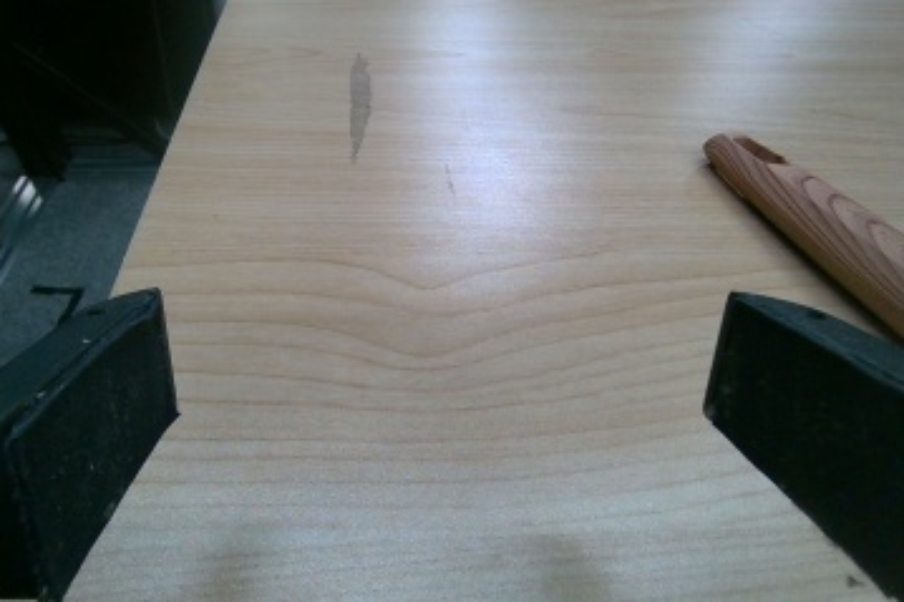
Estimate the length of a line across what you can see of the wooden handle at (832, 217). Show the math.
Physical span ≈ 2.0 cm
Opposite edges: (805, 250), (848, 200)
Apparent span = √((848 − 805)² + (250 − 200)²) = 66 px
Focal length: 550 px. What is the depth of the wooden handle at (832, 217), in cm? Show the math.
Distance = focal length × physical span ÷ apparent span = 550 × 2.0 ÷ 66 = 16.7 cm
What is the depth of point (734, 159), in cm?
19.8
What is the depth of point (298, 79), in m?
0.247
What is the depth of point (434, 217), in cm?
18.4
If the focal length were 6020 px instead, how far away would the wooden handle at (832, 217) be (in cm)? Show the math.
Distance = focal length × physical span ÷ apparent span = 6020 × 2.0 ÷ 66 = 182.4 cm
